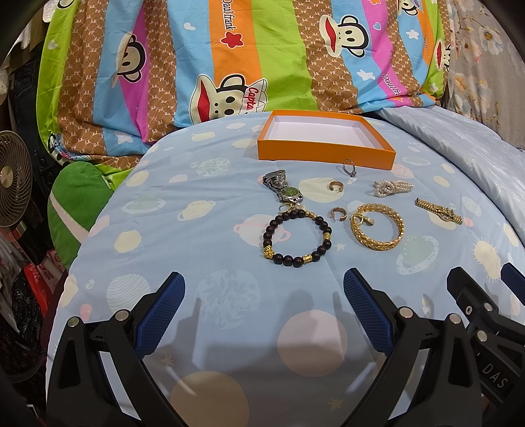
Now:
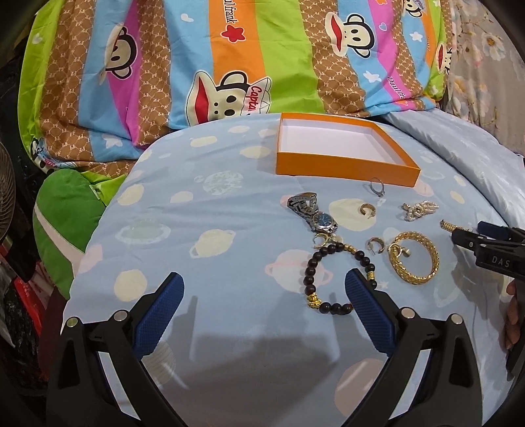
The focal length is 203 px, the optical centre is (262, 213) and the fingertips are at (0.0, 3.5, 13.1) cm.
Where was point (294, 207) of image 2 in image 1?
[268, 183]
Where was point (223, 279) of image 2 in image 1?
[199, 235]
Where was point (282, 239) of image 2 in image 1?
[252, 207]
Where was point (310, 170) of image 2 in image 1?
[288, 155]
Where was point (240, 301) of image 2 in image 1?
[209, 251]
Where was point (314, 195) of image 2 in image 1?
[282, 172]
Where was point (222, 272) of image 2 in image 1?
[199, 230]
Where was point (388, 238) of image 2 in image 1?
[352, 209]
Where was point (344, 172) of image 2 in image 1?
[320, 156]
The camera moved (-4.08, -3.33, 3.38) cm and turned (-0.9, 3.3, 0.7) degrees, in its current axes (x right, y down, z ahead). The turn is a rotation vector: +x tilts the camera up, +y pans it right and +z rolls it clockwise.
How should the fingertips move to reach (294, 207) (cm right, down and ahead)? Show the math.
Same point in image 1: (268, 183)
Lens distortion: small
With the camera's turn undone = (268, 183) rotated by (0.9, -3.3, -0.7) degrees = (256, 180)
Parallax in x = 256 - 294 = -38 px
Pixels from centre = 256 - 262 = -6 px
Depth = (focal length * move right - pixels from centre * move ahead) / parallax = (203 * (-4.08) - (-6) * 3.38) / (-38) = (-828.24 - (-20.28)) / (-38) = -807.96 / (-38) = 21.3 cm
Right of the camera = (x - centre x) * depth / focal length = (294 - 262) * 21.3 / 203 = 3.4 cm
Down from the camera = (y - centre y) * depth / focal length = (207 - 213) * 21.3 / 203 = -0.6 cm
From the fingertips = (right, down, depth) - fingertips = (3.4, -0.6, 21.3) - (0.0, 3.5, 13.1) = (3.4, -4.1, 8.2) cm
If I closed now, would that point be between the fingertips? no
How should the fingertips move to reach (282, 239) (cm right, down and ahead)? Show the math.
Same point in image 1: (252, 207)
Lens distortion: small
With the camera's turn undone = (252, 207) rotated by (0.9, -3.3, -0.7) degrees = (240, 204)
Parallax in x = 240 - 282 = -42 px
Pixels from centre = 240 - 262 = -22 px
Depth = (focal length * move right - pixels from centre * move ahead) / parallax = (203 * (-4.08) - (-22) * 3.38) / (-42) = (-828.24 - (-74.36)) / (-42) = -753.88 / (-42) = 17.9 cm
Right of the camera = (x - centre x) * depth / focal length = (282 - 262) * 17.9 / 203 = 1.8 cm
Down from the camera = (y - centre y) * depth / focal length = (239 - 213) * 17.9 / 203 = 2.3 cm
From the fingertips = (right, down, depth) - fingertips = (1.8, 2.3, 17.9) - (0.0, 3.5, 13.1) = (1.8, -1.2, 4.8) cm
If I closed now, would that point be between the fingertips? no
